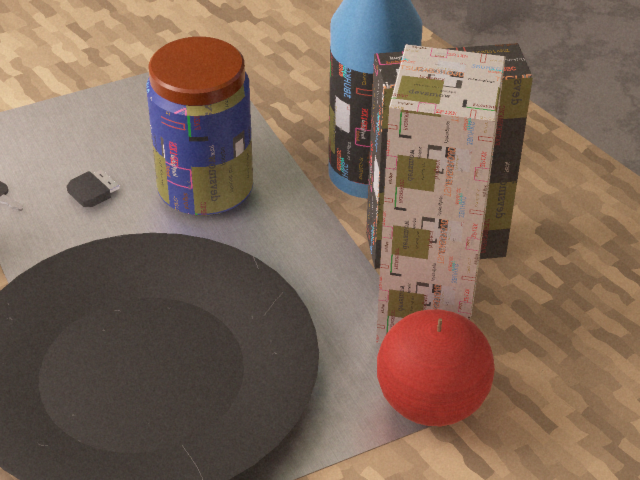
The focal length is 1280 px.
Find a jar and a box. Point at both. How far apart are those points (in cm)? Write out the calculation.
Jar: pixel (200, 125), depth ≈ 93.8 cm
Box: pixel (436, 181), depth ≈ 79.7 cm
Offset across the image ≈ 16.7 cm
Depth offset = 93.8 − 79.7 = 14.1 cm
Distance = √(offset across the image² + depth offset²) = √(16.7² + 14.1²) = 21.9 cm
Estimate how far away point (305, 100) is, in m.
1.119
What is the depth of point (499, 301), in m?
0.943
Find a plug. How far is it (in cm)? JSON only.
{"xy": [92, 188], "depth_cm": 101.6}
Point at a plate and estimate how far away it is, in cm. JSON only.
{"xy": [150, 361], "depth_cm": 89.1}
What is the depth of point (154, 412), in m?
0.858
